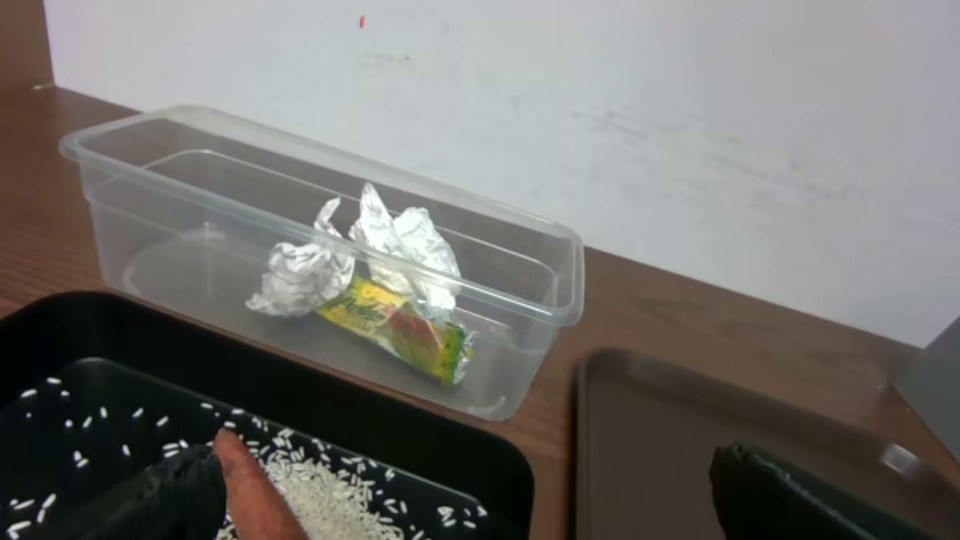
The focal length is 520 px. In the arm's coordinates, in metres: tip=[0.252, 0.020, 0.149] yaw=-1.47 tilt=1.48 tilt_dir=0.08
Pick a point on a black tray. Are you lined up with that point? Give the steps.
Black tray: pixel (134, 359)
Going straight down, the gripper lands: below the picture
Gap right in the picture ≈ -0.150 m
Gap up in the picture ≈ 0.163 m
Picture right, in the arm's axes = (cos(yaw), sin(yaw)) = (cos(-1.47), sin(-1.47)) = (0.101, -0.995)
Picture up, in the arm's axes = (-sin(yaw), cos(yaw)) = (0.995, 0.101)
Move = gap right × picture right + gap up × picture up = -0.150 × (0.101, -0.995) + 0.163 × (0.995, 0.101) = (0.147, 0.166) m
Target = tip + move = (0.252, 0.020) + (0.147, 0.166) = (0.399, 0.186) m
Length of the move = √(0.147² + 0.166²) = 0.222 m
Lined up (within 0.02 m)? 0.222 ≥ 0.02, so no
